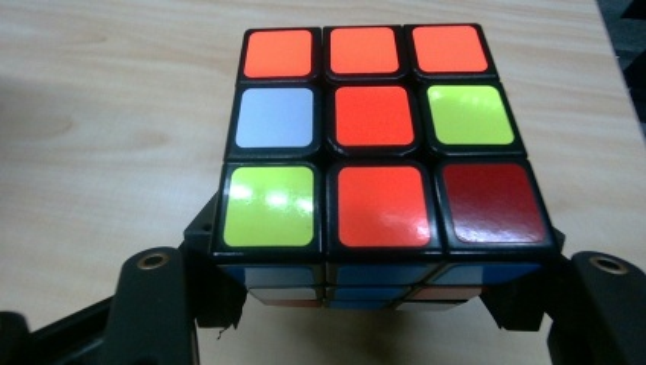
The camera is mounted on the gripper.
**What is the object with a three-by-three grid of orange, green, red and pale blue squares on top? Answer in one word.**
cube

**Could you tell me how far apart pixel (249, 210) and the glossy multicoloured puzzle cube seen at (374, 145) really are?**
Roughly 2.6 cm

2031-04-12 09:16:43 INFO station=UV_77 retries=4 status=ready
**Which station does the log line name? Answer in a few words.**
UV_77

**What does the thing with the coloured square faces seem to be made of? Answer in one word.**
plastic

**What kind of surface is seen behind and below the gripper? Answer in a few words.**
a light wood-grain tabletop

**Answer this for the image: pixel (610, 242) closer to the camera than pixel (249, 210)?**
No

